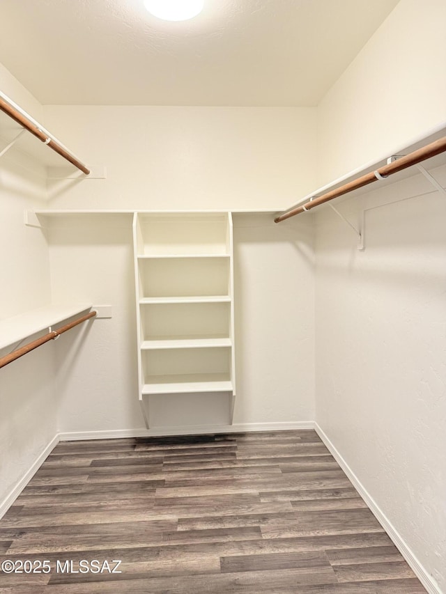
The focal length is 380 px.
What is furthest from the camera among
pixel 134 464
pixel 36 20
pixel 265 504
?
pixel 134 464

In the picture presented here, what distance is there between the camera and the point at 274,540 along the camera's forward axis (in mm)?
1854

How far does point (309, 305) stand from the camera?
2992 mm

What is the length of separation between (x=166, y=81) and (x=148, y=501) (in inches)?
99.9

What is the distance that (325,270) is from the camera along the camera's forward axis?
2742 millimetres

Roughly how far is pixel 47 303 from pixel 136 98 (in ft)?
5.17

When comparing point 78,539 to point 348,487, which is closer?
point 78,539

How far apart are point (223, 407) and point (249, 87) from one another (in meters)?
2.31

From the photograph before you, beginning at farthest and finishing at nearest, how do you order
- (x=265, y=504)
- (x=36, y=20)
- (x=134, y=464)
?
(x=134, y=464)
(x=265, y=504)
(x=36, y=20)

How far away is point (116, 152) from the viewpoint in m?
2.80

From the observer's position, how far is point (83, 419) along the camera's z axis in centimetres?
294

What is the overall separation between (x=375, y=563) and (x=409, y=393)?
0.77m

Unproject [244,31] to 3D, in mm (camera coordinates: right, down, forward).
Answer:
(106, -1327, 1908)

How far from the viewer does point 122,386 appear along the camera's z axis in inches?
116

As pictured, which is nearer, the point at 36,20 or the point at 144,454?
the point at 36,20

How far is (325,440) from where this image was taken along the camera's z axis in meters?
2.79

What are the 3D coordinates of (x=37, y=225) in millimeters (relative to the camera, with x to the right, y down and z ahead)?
(-1257, -486, 2584)

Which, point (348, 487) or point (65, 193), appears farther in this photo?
point (65, 193)

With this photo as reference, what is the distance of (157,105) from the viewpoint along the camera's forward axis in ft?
9.12

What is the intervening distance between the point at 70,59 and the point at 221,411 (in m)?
2.55

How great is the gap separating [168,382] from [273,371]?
0.84 m

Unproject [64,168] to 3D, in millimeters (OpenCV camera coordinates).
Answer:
(-1151, -936, 2771)

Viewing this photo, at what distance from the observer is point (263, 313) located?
298 centimetres
